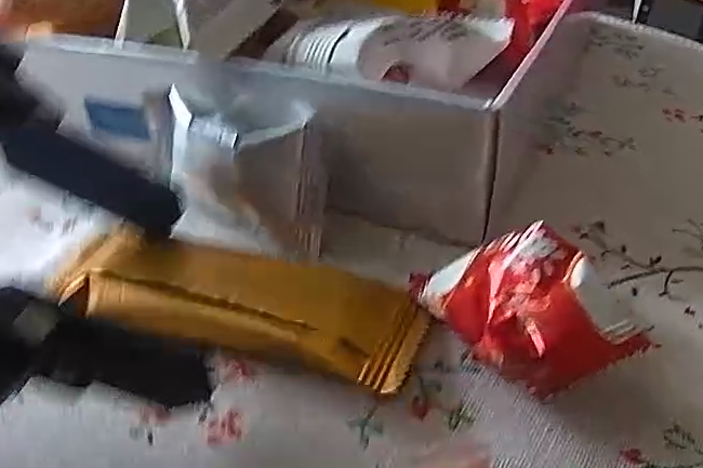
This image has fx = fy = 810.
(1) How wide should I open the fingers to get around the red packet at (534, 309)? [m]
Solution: roughly 0.033 meters
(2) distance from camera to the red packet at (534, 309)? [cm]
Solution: About 16.9 centimeters.
